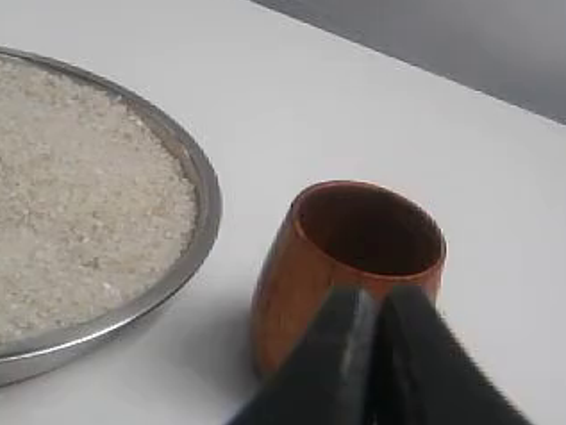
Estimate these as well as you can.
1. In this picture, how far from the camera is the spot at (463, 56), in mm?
811
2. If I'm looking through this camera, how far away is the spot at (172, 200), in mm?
425
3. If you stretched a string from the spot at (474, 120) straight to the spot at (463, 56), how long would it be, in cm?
17.2
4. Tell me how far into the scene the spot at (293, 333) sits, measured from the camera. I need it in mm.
350
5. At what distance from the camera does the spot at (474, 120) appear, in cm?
65.9
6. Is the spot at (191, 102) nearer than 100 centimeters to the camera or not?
yes
